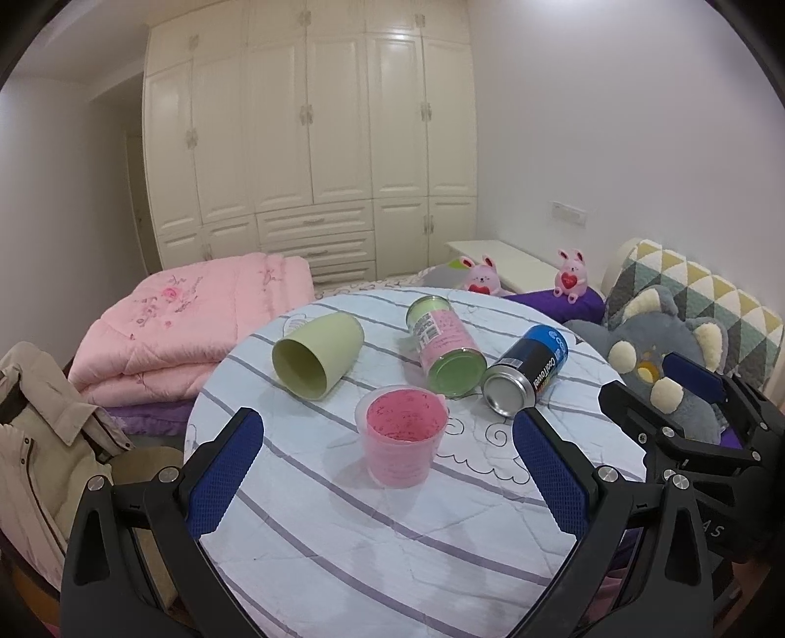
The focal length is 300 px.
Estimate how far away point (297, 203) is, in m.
1.806
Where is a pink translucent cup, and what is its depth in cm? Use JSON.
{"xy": [402, 421], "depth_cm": 24.3}
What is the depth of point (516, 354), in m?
0.286
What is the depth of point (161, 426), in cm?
77.4
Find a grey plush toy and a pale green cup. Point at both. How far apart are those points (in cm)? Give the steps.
Grey plush toy: pixel (641, 353), depth ≈ 58.8 cm
Pale green cup: pixel (314, 339), depth ≈ 31.1 cm
Difference across the image ≈ 75.6 cm
Depth difference = 58.8 − 31.1 = 27.7 cm
Total distance = √(difference across the image² + depth difference²) = √(75.6² + 27.7²) = 80.5 cm
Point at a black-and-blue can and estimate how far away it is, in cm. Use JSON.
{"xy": [513, 384], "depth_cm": 26.4}
